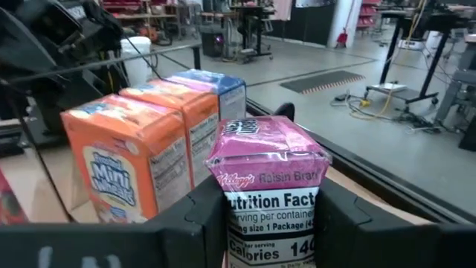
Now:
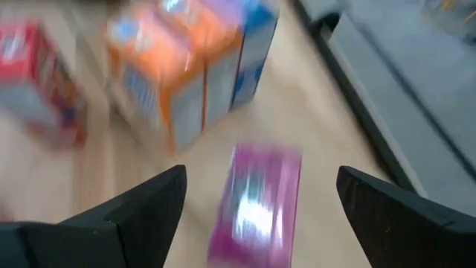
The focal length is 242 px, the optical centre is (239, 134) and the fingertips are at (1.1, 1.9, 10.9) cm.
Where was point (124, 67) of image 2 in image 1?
[90, 150]
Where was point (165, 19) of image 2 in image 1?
[133, 96]
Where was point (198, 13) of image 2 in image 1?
[169, 88]
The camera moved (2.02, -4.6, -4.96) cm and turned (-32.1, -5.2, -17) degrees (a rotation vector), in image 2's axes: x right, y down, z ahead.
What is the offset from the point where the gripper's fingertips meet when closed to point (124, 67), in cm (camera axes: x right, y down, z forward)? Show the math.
In image 1: (90, 150)
Lens distortion: small
Corrected for the turn = (90, 150) rotated by (32.1, 5.2, 17) degrees = (119, -42)
Disparity in y = -42 - 67 = -109 px
Pixels from centre = -42 - 134 = -176 px
Depth = (focal length * move down - pixels from centre * move ahead) / disparity = (242 * (-4.6) - (-176) * (-4.96)) / (-109) = (-1113.2 - 872.96) / (-109) = -1986.16 / (-109) = 18.2 cm
Right of the camera = (x - centre x) * depth / focal length = (124 - 239) * 18.2 / 242 = -8.6 cm
Down from the camera = (y - centre y) * depth / focal length = (67 - 134) * 18.2 / 242 = -5.0 cm
From the fingertips = (right, down, depth) - fingertips = (-8.6, -5.0, 18.2) - (1.1, 1.9, 10.9) = (-9.7, -6.9, 7.3) cm
If I closed now, would that point be between the fingertips? no
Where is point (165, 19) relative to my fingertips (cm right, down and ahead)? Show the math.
In image 1: (133, 96)
Lens distortion: small
Corrected for the turn = (133, 96) rotated by (32.1, 5.2, 17) degrees = (171, -110)
Disparity in y = -110 - 19 = -129 px
Pixels from centre = -110 - 134 = -244 px
Depth = (focal length * move down - pixels from centre * move ahead) / disparity = (242 * (-4.6) - (-244) * (-4.96)) / (-129) = (-1113.2 - 1210.24) / (-129) = -2323.44 / (-129) = 18.0 cm
Right of the camera = (x - centre x) * depth / focal length = (165 - 239) * 18.0 / 242 = -5.5 cm
Down from the camera = (y - centre y) * depth / focal length = (19 - 134) * 18.0 / 242 = -8.6 cm
From the fingertips = (right, down, depth) - fingertips = (-5.5, -8.6, 18.0) - (1.1, 1.9, 10.9) = (-6.6, -10.5, 7.1) cm
If I closed now, would that point be between the fingertips? no
